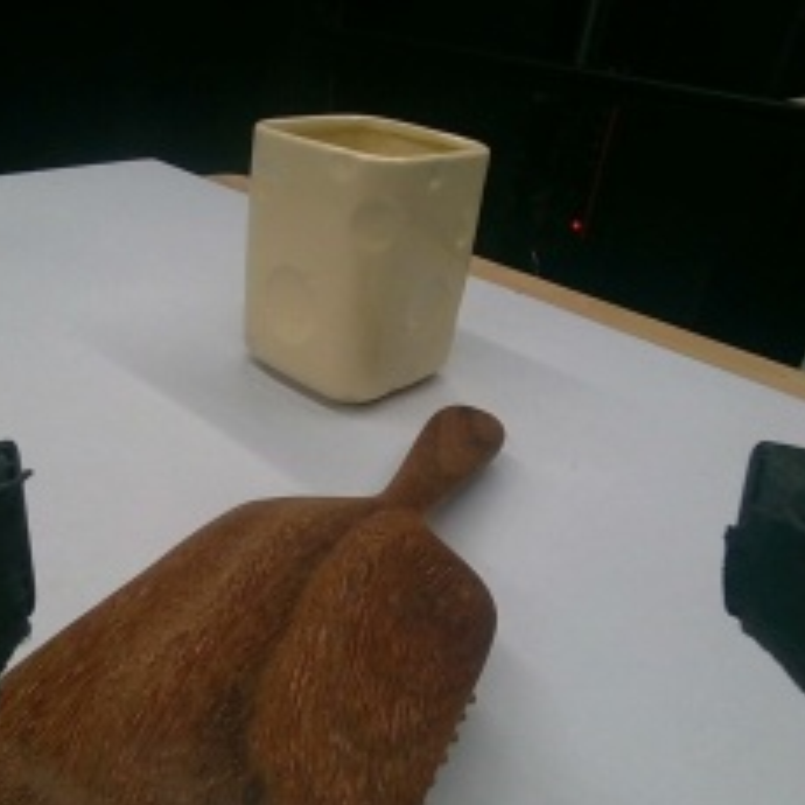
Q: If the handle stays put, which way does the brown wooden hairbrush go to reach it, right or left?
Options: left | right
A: right
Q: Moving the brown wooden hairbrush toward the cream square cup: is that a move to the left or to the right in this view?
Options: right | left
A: right
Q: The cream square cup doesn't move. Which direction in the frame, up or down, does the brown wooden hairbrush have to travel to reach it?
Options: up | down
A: up
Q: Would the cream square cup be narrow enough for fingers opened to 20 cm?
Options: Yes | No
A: Yes
